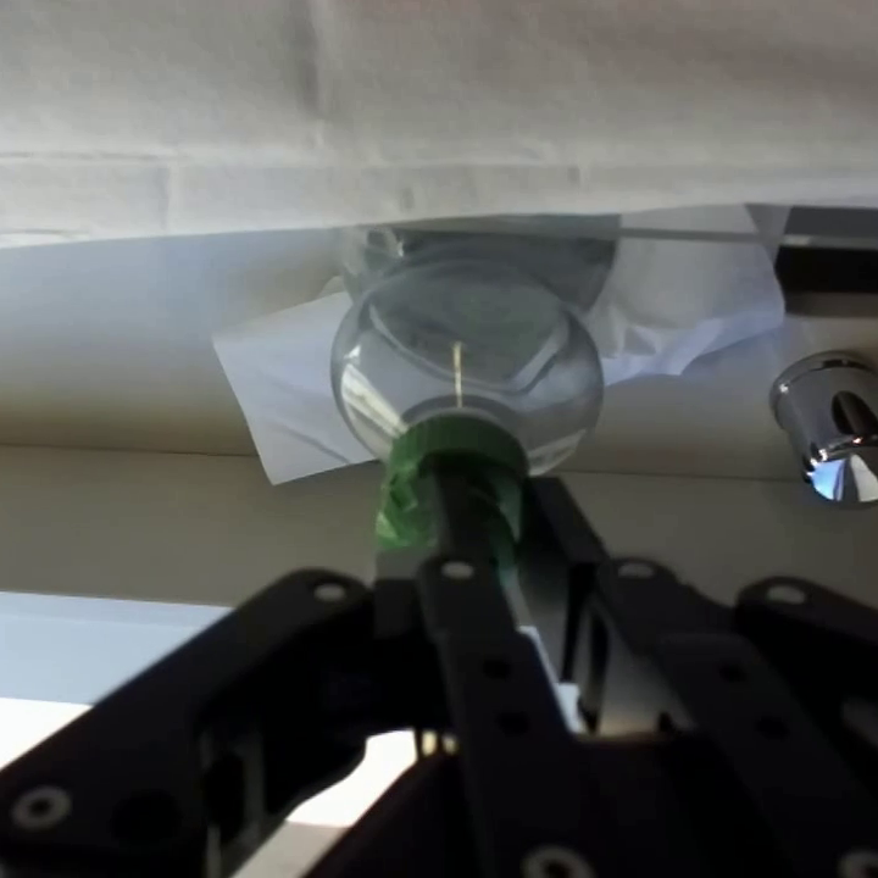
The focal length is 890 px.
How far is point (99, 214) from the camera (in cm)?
19.5
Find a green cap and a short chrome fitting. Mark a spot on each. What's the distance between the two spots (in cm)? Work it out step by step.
Green cap: at (453, 438), depth ≈ 17.7 cm
Short chrome fitting: at (849, 432), depth ≈ 37.3 cm
Offset in the image plane ≈ 19.2 cm
Depth offset = 37.3 - 17.7 = 19.6 cm
Straight-line distance = √(offset in the image plane² + depth offset²) = √(19.2² + 19.6²) = 27.4 cm
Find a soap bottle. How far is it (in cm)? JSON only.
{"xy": [465, 355], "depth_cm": 19.5}
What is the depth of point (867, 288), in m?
0.377
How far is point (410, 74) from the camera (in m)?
0.159
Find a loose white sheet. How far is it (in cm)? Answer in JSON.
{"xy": [290, 396], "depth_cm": 40.9}
